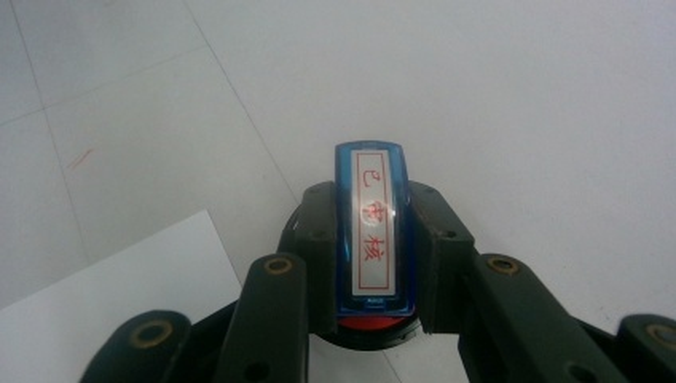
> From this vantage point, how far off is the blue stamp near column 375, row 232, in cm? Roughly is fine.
9 cm
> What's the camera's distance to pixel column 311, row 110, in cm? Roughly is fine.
18 cm
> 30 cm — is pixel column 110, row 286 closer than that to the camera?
yes
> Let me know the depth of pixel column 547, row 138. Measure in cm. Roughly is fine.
18 cm
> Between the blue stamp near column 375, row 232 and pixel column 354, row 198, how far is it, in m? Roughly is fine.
0.01 m
